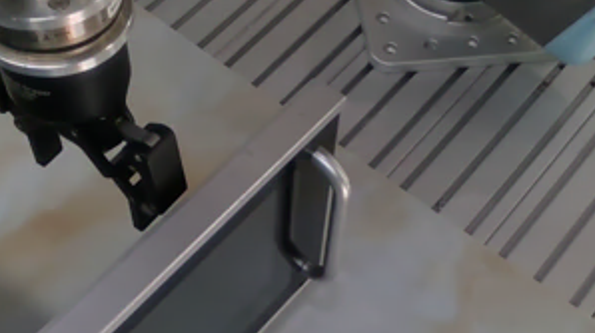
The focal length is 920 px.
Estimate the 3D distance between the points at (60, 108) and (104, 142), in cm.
4.6
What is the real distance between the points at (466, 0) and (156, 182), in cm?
56.6
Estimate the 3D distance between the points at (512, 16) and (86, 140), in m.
0.534
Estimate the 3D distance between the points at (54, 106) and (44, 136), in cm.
12.7
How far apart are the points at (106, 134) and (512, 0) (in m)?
0.521
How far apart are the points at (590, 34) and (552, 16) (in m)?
0.040
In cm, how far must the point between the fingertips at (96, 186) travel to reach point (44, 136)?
4.9
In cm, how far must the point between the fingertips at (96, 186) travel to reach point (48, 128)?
5.1
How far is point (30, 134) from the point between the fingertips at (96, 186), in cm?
5.7
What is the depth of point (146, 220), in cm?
62.1
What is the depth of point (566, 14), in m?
0.867
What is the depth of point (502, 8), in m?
0.928
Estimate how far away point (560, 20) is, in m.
0.874
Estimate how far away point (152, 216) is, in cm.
61.9
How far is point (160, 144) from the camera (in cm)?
55.0
